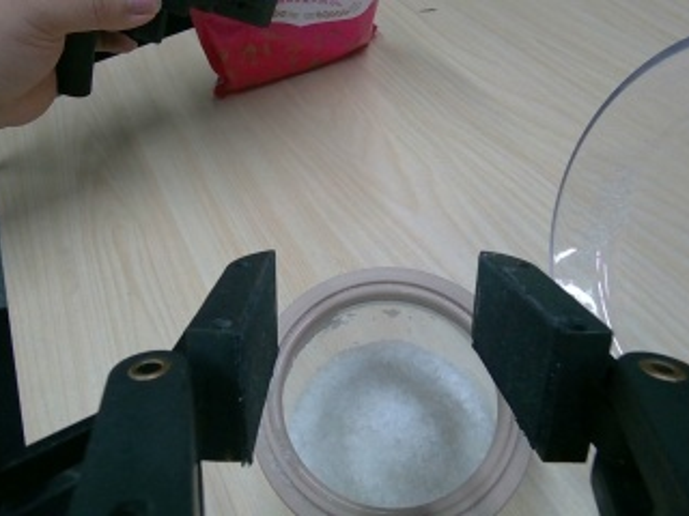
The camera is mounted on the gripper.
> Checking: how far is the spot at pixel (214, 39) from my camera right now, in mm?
That's 316 millimetres.
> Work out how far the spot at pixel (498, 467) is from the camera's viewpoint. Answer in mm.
115 millimetres from the camera.
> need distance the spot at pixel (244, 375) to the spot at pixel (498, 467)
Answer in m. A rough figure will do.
Estimated: 0.08 metres.
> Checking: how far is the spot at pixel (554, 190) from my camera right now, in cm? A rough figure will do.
It's about 29 centimetres away.
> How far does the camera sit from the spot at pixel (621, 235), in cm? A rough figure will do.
The camera is 26 centimetres from the spot at pixel (621, 235).
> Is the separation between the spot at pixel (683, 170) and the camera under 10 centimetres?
No.
